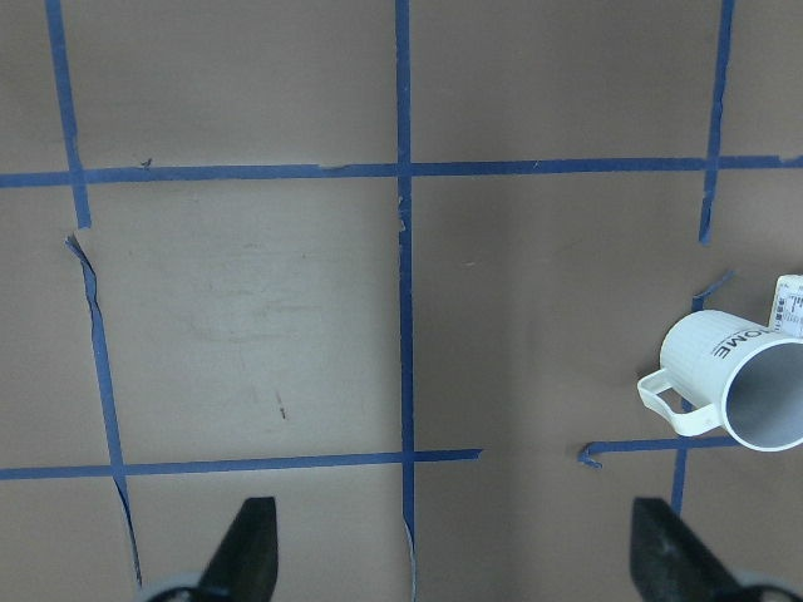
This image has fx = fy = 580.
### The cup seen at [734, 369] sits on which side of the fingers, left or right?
Right.

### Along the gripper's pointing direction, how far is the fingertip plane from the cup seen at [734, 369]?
23.1 centimeters.

